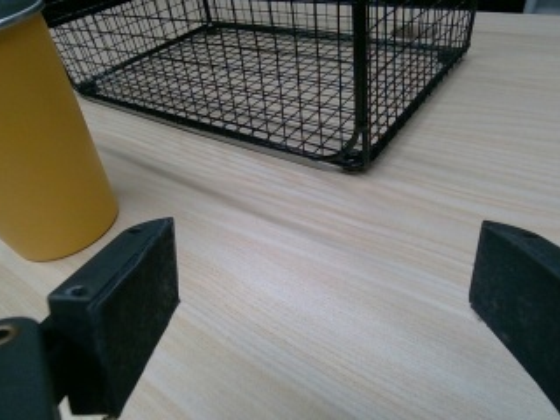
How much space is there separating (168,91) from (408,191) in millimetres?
244

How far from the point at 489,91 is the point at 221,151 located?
20.7cm

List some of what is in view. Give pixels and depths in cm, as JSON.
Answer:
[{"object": "basket", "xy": [266, 70], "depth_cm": 35.8}]

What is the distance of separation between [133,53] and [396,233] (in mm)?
407

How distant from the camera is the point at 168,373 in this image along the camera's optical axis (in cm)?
15.0

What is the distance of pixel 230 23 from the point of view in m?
0.485

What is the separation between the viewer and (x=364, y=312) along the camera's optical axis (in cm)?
15.9

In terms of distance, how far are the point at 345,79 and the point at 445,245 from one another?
190mm

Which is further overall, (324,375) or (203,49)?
(203,49)

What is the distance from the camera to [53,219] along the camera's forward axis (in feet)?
0.624

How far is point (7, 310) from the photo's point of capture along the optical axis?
0.184 meters

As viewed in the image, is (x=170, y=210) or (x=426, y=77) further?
(x=426, y=77)

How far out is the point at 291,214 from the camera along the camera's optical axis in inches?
8.29

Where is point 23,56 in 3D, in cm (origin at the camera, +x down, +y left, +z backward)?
(-6.1, 10.2, -15.2)

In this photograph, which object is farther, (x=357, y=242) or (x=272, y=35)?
(x=272, y=35)

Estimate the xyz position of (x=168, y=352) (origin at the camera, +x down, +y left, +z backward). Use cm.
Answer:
(5.9, 4.6, -15.7)

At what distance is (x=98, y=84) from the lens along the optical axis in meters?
0.387

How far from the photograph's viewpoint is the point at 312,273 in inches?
7.00
